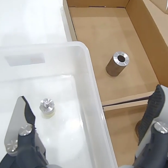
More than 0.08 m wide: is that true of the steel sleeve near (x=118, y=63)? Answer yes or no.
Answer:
No.
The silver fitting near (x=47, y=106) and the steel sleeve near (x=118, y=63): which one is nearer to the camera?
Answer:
The silver fitting.
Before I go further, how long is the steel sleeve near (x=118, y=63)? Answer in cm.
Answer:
~6.2 cm.
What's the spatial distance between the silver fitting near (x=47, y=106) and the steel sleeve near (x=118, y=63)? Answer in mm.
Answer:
~165 mm.
